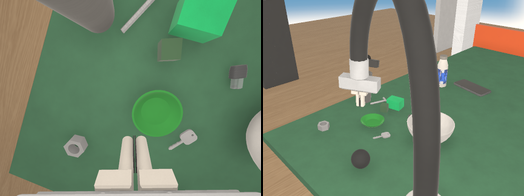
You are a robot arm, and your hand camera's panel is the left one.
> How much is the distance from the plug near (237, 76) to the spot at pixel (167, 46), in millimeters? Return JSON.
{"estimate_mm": 110}
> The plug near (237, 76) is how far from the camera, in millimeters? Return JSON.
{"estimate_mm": 147}
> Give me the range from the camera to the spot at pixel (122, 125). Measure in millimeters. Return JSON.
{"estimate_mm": 189}
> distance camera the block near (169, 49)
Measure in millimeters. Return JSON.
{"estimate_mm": 131}
